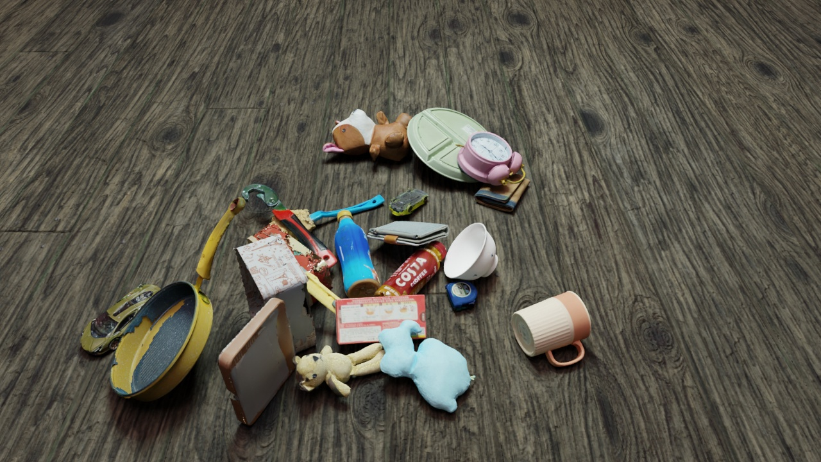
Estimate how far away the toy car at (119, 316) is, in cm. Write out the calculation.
Edge pixels: (145, 283), (92, 355)
Real size ≈ 15.7 cm
Apparent size = √((145 − 92)² + (355 − 283)²) = 89 px
Focal length ≈ 590 px
Depth = focal length × real size / apparent size = 590 × 15.7 / 89 = 104.1 cm
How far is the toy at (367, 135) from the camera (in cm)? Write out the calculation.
Edge pixels: (324, 145), (408, 152)
Real size ≈ 19.9 cm
Apparent size = √((408 − 324)² + (152 − 145)²) = 84 px
Depth = focal length × real size / apparent size = 590 × 19.9 / 84 = 139.8 cm
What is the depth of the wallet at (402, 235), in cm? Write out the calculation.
Edge pixels: (369, 229), (447, 235)
Real size ≈ 15.3 cm
Apparent size = √((447 − 369)² + (235 − 229)²) = 78 px
Depth = focal length × real size / apparent size = 590 × 15.3 / 78 = 115.7 cm
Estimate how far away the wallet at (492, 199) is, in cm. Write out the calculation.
Edge pixels: (474, 197), (529, 185)
Real size ≈ 12.2 cm
Apparent size = √((529 − 474)² + (197 − 185)²) = 56 px
Depth = focal length × real size / apparent size = 590 × 12.2 / 56 = 128.5 cm
